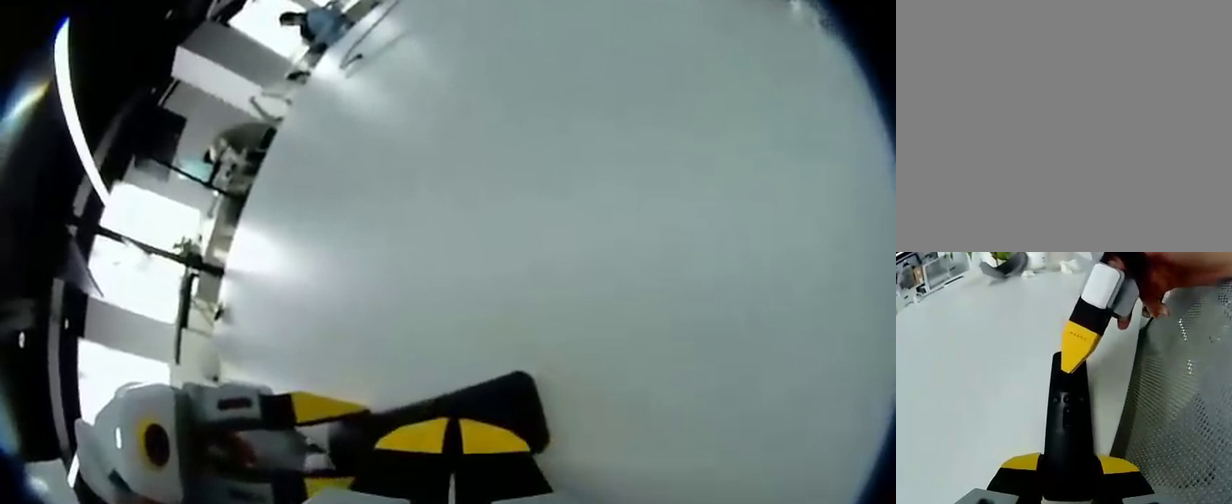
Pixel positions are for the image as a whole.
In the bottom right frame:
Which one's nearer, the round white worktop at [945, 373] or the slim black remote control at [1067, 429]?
the slim black remote control
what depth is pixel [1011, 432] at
14.6 cm
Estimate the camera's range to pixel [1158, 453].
11.9 cm
